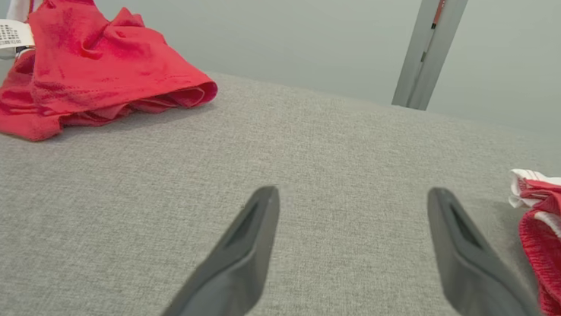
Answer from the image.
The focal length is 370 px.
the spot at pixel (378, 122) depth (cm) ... 38
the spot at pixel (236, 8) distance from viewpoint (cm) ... 67
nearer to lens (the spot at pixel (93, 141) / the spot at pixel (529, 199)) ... spot at pixel (529, 199)
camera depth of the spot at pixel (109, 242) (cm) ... 22
